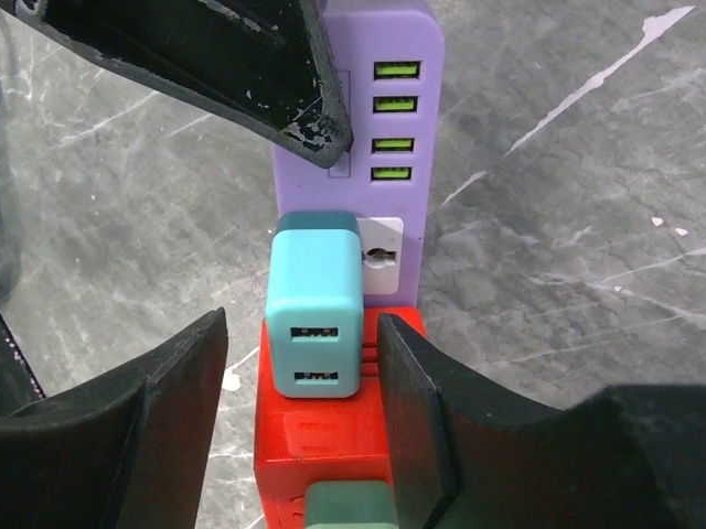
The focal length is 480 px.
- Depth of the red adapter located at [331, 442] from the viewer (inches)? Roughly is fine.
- 5in
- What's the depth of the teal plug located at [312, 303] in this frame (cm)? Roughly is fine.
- 13cm
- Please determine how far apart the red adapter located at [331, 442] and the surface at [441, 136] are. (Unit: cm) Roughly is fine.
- 18cm
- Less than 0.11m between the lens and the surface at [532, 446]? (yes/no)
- yes
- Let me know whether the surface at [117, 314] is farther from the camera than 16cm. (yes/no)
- yes
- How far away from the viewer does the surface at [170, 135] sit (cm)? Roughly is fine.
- 29cm
